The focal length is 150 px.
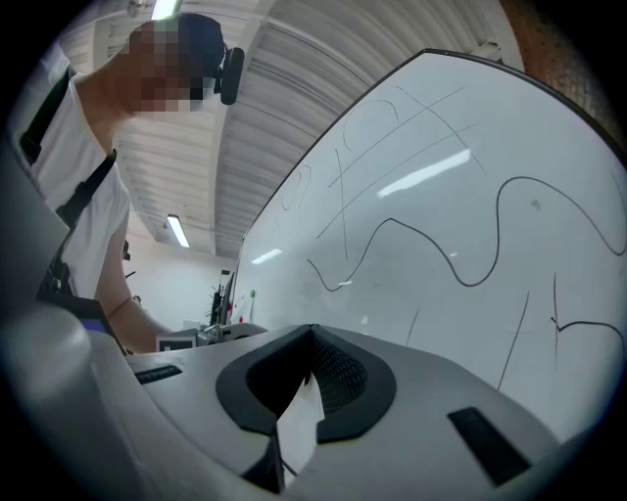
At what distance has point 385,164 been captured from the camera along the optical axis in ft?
0.61

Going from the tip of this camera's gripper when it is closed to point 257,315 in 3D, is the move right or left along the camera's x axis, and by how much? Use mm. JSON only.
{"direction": "left", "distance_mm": 162}

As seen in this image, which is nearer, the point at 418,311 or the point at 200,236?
the point at 418,311

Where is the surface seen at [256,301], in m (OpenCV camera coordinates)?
(-0.184, 0.179, 0.456)

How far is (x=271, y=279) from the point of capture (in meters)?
0.40

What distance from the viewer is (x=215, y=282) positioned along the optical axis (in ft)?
11.61

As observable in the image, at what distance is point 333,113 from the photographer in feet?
4.12

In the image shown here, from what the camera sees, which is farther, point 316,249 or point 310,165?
point 310,165

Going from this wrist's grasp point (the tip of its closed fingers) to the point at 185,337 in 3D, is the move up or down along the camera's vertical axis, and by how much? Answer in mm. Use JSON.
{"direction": "down", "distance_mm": 69}

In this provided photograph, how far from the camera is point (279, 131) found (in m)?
1.44

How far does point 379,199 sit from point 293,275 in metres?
0.22

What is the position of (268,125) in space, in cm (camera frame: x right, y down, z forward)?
(-48.7, -140.5, 136.3)

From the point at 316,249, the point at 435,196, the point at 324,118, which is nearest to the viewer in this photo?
the point at 435,196

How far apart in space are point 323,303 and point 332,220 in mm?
140

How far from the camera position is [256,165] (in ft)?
6.07

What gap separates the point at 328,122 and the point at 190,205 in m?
2.86

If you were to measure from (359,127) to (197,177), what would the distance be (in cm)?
264.9

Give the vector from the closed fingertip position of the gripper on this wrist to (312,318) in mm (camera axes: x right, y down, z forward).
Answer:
(8, 62, 118)

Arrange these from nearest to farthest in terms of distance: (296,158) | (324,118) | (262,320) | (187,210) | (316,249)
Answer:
(316,249), (262,320), (324,118), (296,158), (187,210)

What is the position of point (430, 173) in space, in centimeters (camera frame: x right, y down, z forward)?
(13.5, -8.5, 13.0)

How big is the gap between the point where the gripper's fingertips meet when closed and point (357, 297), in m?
0.09

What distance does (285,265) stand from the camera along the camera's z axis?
355mm

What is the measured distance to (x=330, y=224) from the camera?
0.26 metres

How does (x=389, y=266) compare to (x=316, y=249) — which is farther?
(x=316, y=249)

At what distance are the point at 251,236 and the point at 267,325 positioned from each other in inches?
23.81

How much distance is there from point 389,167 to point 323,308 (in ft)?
0.75

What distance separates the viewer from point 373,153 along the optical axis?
0.697 feet
